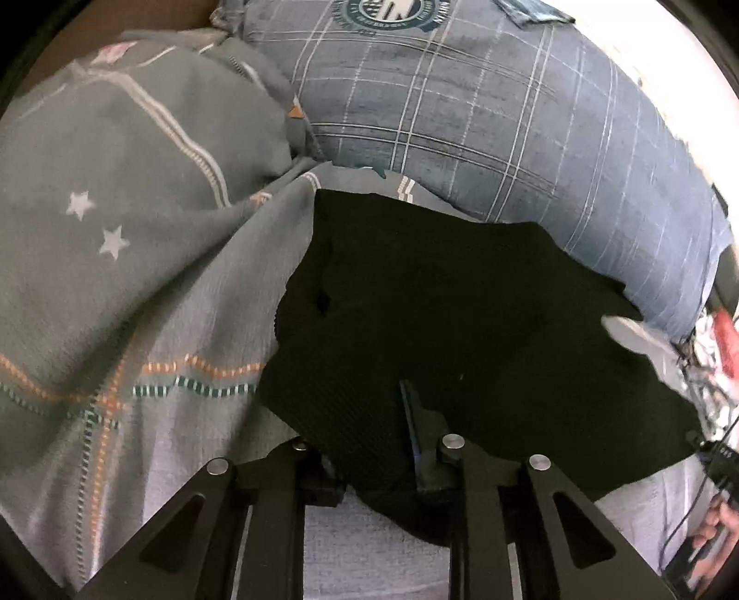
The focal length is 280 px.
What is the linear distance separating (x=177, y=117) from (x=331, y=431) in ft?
0.829

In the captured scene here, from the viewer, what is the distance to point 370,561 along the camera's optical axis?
3.59 inches

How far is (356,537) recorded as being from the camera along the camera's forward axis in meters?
0.098

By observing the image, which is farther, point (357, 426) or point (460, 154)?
point (460, 154)

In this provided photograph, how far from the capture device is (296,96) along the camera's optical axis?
0.288 metres

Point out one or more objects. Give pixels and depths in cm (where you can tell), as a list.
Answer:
- black pants (462, 323)
- grey patterned bedspread (153, 323): 12.2 cm

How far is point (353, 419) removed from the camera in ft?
0.288

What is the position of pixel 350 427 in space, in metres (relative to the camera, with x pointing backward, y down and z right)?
(-0.086, 0.035, -0.007)

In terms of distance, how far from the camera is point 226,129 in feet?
0.638

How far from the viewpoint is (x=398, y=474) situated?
0.259 feet

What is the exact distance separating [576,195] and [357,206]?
361 mm

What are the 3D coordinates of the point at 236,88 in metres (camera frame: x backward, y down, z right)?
(-0.198, -0.231, -0.140)

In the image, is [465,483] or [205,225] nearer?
[465,483]

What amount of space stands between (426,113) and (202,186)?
0.289 m

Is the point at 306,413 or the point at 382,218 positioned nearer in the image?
the point at 306,413

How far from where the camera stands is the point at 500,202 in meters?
0.365

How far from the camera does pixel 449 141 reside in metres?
0.319

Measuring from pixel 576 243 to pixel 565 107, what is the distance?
0.757ft
